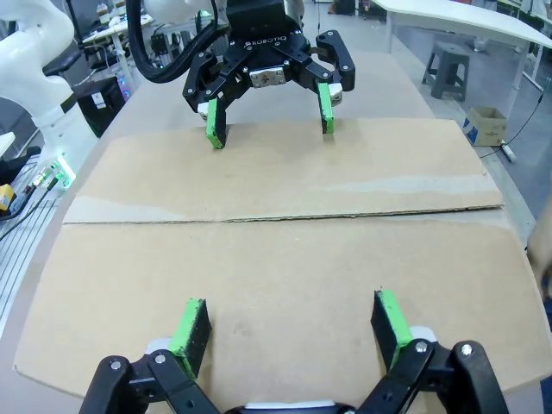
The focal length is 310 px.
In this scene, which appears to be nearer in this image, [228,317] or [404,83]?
[228,317]

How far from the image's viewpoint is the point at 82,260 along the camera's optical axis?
173 mm

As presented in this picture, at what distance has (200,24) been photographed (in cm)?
151.9

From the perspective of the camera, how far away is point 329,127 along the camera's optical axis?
0.784ft

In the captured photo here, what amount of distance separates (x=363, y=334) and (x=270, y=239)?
0.083m

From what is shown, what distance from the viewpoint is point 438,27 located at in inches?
40.85

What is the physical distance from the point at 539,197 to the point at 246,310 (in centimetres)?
192.0

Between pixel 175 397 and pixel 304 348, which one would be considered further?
pixel 304 348

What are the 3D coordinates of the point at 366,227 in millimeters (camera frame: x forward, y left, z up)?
(193, -57, -9)

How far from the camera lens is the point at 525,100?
6.636ft

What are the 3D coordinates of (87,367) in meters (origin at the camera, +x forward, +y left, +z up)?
(0.129, 0.099, -0.081)

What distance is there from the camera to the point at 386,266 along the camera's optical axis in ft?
0.567

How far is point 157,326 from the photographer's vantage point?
0.472 ft

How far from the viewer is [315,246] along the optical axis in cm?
18.7

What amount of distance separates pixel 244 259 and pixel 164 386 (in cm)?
10.2

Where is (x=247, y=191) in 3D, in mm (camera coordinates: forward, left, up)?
(221, 21, 15)

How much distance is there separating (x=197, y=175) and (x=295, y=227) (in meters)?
0.093

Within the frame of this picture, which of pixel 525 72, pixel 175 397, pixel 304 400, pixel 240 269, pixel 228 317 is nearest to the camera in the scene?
pixel 175 397

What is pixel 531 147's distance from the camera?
5.249 ft

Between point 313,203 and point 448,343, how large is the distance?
0.402 feet

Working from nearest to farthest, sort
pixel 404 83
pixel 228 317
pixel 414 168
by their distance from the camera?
pixel 228 317, pixel 414 168, pixel 404 83

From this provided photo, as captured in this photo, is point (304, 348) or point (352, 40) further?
point (352, 40)

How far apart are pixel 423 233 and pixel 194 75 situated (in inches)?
9.17
